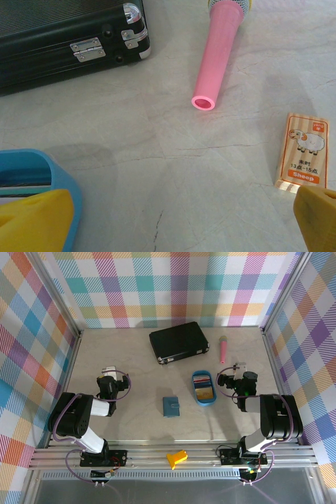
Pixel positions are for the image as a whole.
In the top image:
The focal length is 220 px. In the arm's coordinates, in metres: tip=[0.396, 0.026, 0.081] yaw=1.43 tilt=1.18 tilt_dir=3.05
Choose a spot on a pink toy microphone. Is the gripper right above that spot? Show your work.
Pink toy microphone: at (216, 64)
Going straight down, the gripper lands at: (194, 240)
Offset right in the image ≈ 0.028 m
Offset up in the image ≈ 0.142 m
Image right, in the arm's axes = (cos(yaw), sin(yaw)) = (cos(1.43), sin(1.43)) = (0.140, 0.990)
Image up, in the arm's axes = (-sin(yaw), cos(yaw)) = (-0.990, 0.140)
Move = offset right · image right + offset up · image up = 0.028 · (0.140, 0.990) + 0.142 · (-0.990, 0.140) = (-0.137, 0.048) m
New position = tip + move = (0.396, 0.026) + (-0.137, 0.048) = (0.259, 0.074) m
Distance to move = √((-0.137)² + 0.048²) = 0.145 m
Lined up (within 0.02 m)? 0.145 ≥ 0.02, so no
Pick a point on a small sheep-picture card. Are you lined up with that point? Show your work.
Small sheep-picture card: at (304, 149)
Going straight down, the gripper lands at: (194, 240)
Offset right in the image ≈ 0.081 m
Offset up in the image ≈ 0.051 m
Image right, in the arm's axes = (cos(yaw), sin(yaw)) = (cos(1.43), sin(1.43)) = (0.140, 0.990)
Image up, in the arm's axes = (-sin(yaw), cos(yaw)) = (-0.990, 0.140)
Move = offset right · image right + offset up · image up = 0.081 · (0.140, 0.990) + 0.051 · (-0.990, 0.140) = (-0.039, 0.087) m
New position = tip + move = (0.396, 0.026) + (-0.039, 0.087) = (0.357, 0.113) m
Distance to move = √((-0.039)² + 0.087²) = 0.095 m
Lined up (within 0.02 m)? 0.095 ≥ 0.02, so no
